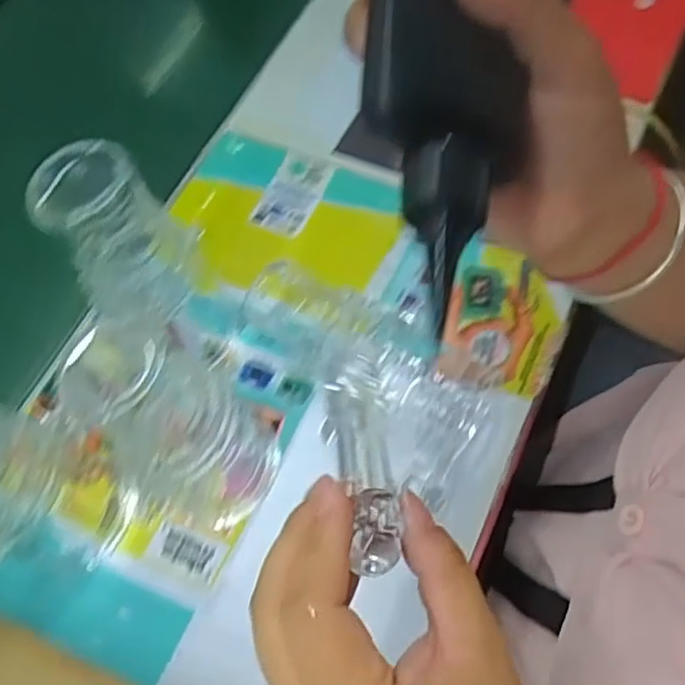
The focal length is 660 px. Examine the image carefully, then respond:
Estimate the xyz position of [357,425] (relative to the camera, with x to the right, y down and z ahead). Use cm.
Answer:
(0.7, 3.4, 26.2)

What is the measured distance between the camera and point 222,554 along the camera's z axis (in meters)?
0.428

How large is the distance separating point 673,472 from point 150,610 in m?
0.315

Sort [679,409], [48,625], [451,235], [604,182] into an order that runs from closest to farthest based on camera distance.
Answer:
[451,235], [604,182], [679,409], [48,625]

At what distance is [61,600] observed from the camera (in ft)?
1.334

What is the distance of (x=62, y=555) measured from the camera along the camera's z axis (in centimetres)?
42.1

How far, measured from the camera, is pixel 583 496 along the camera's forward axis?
1.395ft

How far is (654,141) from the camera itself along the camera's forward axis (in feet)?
1.831

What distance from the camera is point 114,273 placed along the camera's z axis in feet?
1.289

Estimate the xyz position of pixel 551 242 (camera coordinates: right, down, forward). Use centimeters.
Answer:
(8.4, -4.0, 25.7)

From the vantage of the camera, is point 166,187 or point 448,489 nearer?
point 448,489

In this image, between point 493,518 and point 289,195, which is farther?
point 289,195

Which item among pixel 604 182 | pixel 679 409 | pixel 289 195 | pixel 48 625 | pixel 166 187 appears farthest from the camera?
pixel 166 187

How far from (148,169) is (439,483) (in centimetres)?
106.0

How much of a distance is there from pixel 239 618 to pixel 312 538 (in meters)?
0.231

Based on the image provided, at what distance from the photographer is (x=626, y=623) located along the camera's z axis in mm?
251

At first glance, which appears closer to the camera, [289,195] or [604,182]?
[604,182]

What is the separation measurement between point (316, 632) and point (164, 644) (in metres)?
0.253

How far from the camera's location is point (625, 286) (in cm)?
28.9

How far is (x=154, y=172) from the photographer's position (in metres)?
1.295

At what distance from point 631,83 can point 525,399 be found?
1.721 feet

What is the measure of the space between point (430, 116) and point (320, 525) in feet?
0.418

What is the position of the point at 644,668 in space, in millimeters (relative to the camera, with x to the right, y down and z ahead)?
(114, 123, 233)
